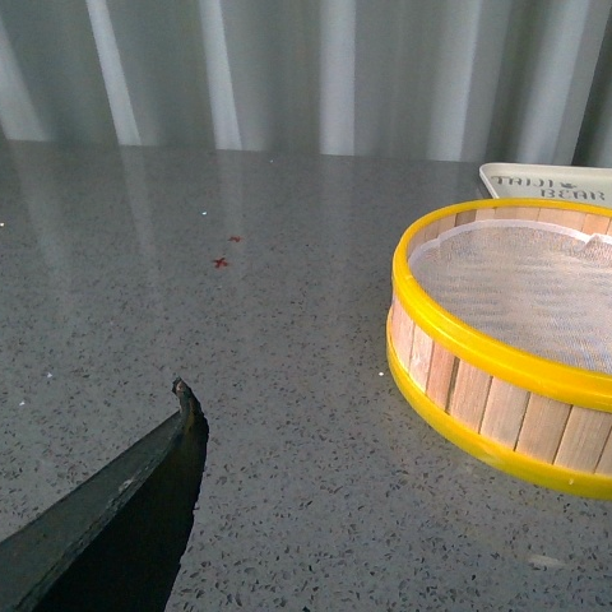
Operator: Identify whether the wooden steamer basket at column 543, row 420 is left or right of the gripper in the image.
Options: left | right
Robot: right
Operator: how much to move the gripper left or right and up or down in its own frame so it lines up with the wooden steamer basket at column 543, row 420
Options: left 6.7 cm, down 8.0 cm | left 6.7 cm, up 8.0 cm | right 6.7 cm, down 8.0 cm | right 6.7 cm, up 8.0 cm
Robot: right 6.7 cm, down 8.0 cm
